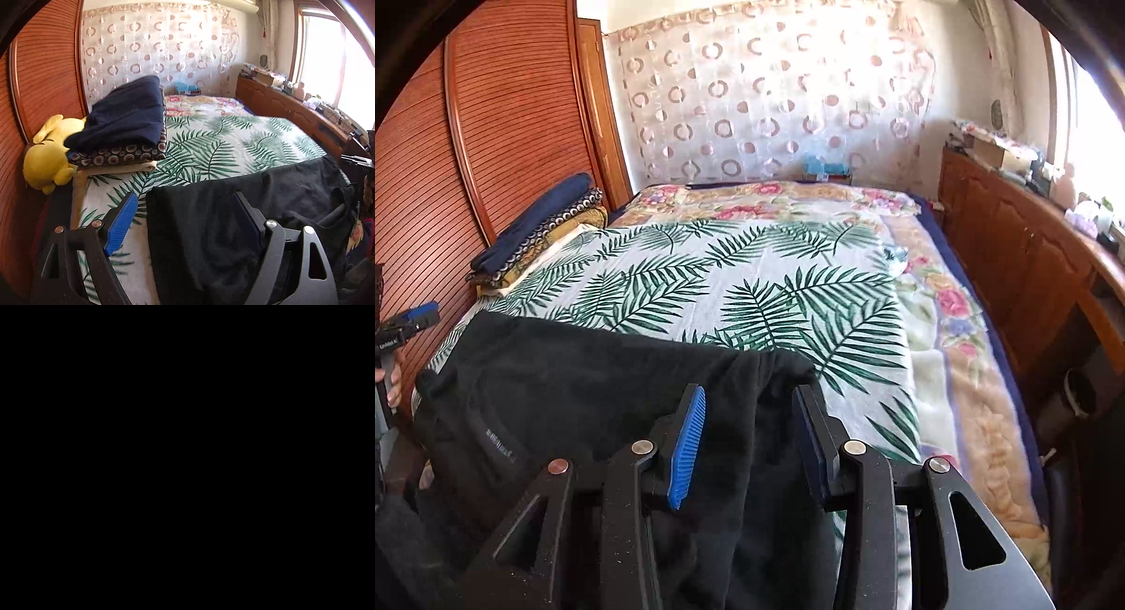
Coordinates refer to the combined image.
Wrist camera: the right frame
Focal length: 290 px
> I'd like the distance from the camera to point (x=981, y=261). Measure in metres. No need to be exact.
1.09m
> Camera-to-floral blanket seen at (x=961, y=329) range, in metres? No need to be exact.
0.51m
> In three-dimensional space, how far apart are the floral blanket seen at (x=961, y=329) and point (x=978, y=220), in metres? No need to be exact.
1.10m
